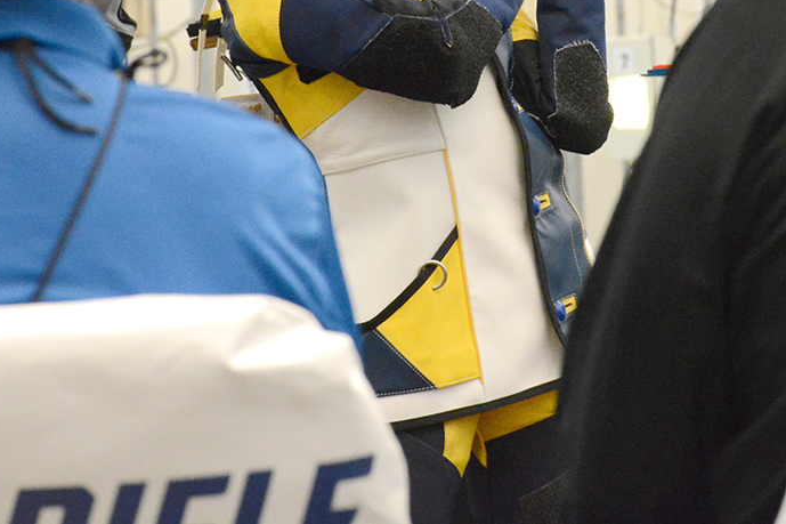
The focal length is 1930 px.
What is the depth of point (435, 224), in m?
2.384
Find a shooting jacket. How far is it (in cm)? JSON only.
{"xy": [434, 144], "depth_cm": 241.2}
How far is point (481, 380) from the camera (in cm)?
234.9
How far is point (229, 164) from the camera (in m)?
1.648
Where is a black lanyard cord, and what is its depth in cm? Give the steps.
Position in the image: (25, 71)
Edges: (17, 38), (53, 274)
Apparent span = sqrt((53 - 17)**2 + (274 - 38)**2) = 239 px
Real span ~ 19.9 cm
Distance = focal length * real span / apparent span = 1930 * 19.9 / 239 = 160.7 cm
